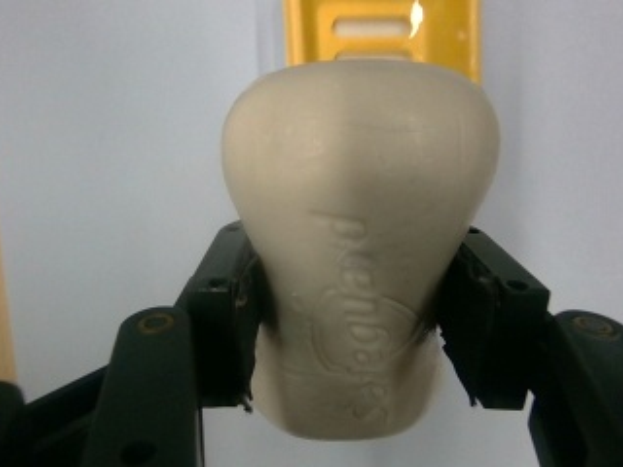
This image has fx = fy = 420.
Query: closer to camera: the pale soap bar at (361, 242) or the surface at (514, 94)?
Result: the pale soap bar at (361, 242)
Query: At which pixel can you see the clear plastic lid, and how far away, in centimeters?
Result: not in this picture
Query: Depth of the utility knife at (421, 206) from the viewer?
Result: no utility knife in view
